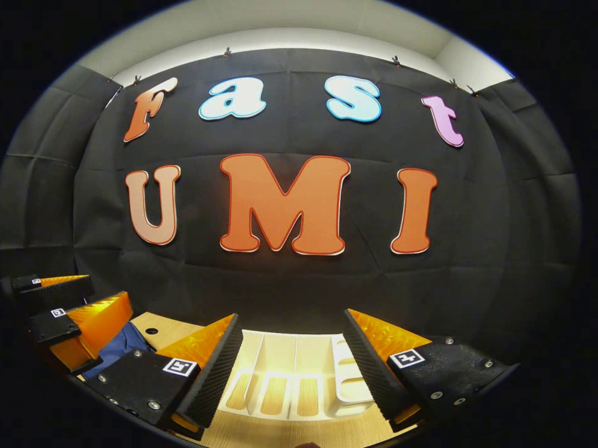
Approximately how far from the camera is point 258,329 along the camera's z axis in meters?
0.575

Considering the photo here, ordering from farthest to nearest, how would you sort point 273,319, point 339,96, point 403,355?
1. point 273,319
2. point 339,96
3. point 403,355

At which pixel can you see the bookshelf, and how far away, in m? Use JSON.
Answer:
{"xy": [294, 376], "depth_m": 0.354}

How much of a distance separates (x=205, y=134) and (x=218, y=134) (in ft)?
0.141

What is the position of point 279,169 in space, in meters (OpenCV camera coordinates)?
(-0.047, -0.154, 0.476)

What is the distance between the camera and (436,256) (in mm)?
501

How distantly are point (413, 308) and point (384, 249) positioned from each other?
0.959ft

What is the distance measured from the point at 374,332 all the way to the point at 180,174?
59.8 cm

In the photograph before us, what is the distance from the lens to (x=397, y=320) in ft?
1.793

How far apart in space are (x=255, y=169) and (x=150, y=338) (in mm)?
723

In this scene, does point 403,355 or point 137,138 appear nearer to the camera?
point 403,355

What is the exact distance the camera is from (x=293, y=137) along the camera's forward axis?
464 mm

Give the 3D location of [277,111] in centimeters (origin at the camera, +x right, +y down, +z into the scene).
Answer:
(-5.1, -34.9, 45.8)

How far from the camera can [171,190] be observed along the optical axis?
19.49 inches

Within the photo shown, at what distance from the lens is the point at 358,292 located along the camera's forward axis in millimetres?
535

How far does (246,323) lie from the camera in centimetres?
57.4

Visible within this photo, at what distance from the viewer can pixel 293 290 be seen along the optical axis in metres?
0.547
